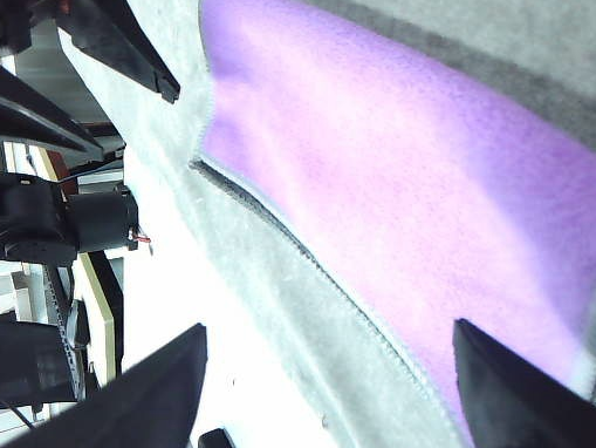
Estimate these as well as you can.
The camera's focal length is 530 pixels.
Can you tell if the point at [529, 256] is closer to the camera than the point at [245, 362]? Reply YES or NO.
Answer: YES
Can you tell if the point at [213, 223] is closer to the camera than the point at [559, 404]? Reply YES or NO.
Answer: NO
Can you tell if the point at [487, 122] is closer to the camera than the point at [33, 191]? Reply YES or NO.
Answer: YES
What distance separates the point at [266, 358] from the camera in inches?
Answer: 13.2 in
Judging from the image, how far is the point at [213, 223] from the point at [266, 358] in inches?
Answer: 4.0 in
I need the actual distance from the point at [529, 256] to the point at [33, 191], not the on-screen one. (Unit: inches)
Answer: 20.7 in
